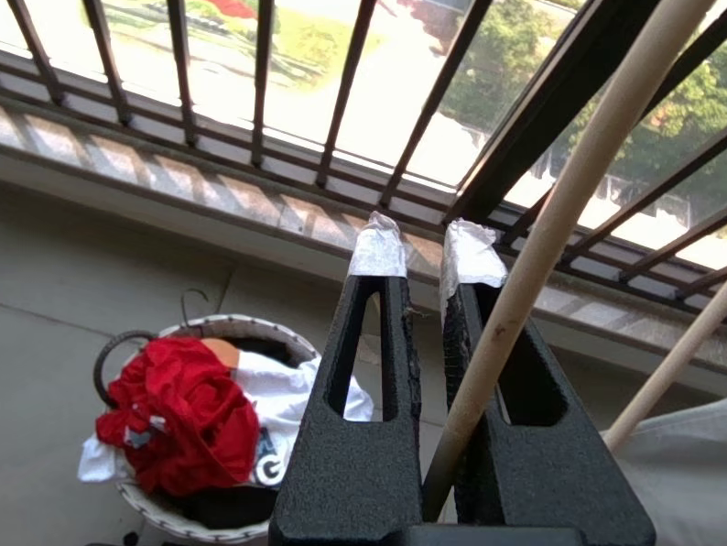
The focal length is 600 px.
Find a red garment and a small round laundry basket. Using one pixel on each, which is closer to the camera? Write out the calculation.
Red garment: pixel (175, 386), depth ≈ 85.2 cm
Small round laundry basket: pixel (241, 328), depth ≈ 101.9 cm
Compare the depths: 85.2 < 101.9
Closer: red garment
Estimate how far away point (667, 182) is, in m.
0.92
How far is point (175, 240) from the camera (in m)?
1.37
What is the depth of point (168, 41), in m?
0.93
